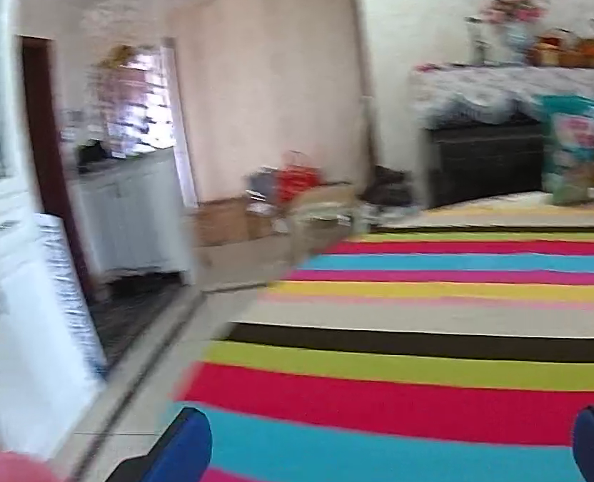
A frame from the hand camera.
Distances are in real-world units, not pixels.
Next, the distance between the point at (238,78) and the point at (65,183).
Approximately 1924 mm
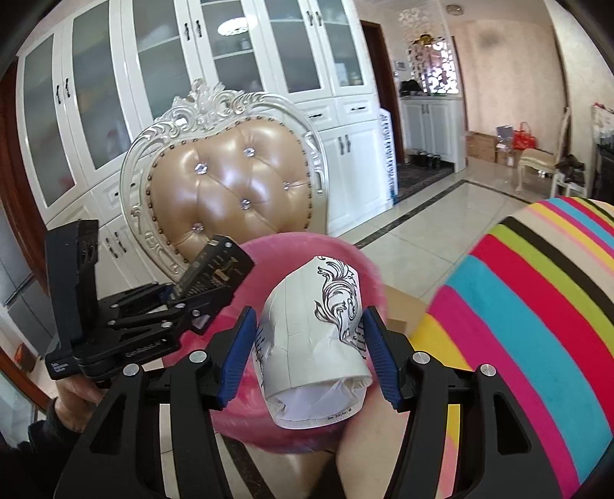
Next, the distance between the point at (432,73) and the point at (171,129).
Approximately 3307 mm
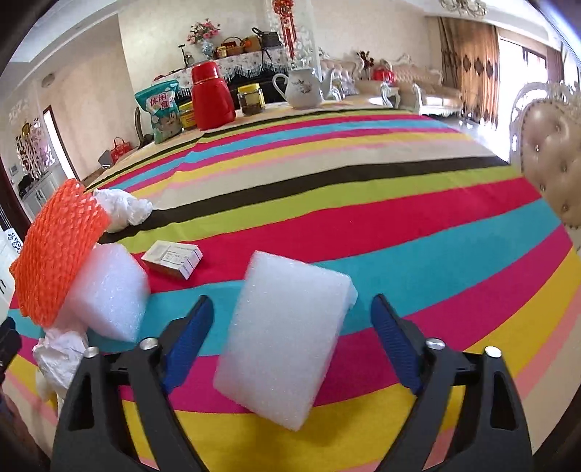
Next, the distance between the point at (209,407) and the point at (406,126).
Approximately 581 mm
